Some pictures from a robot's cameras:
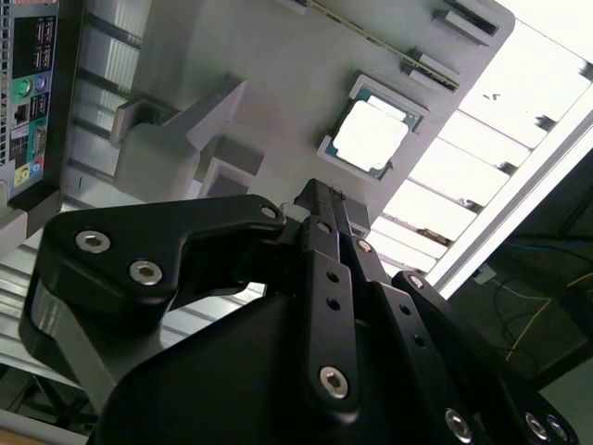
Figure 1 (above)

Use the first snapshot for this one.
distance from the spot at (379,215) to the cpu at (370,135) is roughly three inches
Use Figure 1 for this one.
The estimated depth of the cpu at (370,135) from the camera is ten inches.
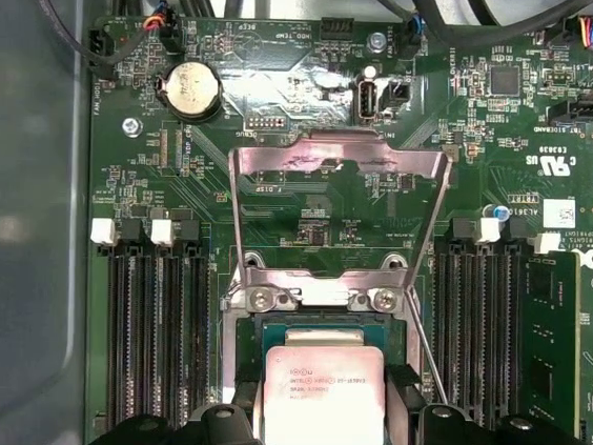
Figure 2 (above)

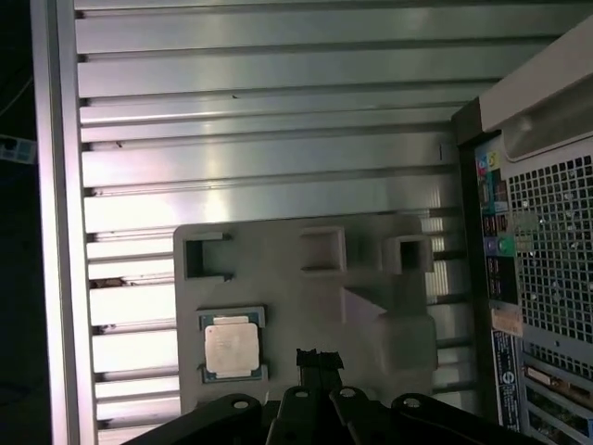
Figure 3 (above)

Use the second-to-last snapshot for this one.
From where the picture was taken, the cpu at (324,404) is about six inches away.
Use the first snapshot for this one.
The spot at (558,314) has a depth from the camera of fifty-six inches.
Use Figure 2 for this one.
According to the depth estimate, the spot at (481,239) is six inches from the camera.
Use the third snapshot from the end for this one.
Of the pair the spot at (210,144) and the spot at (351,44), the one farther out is the spot at (210,144).
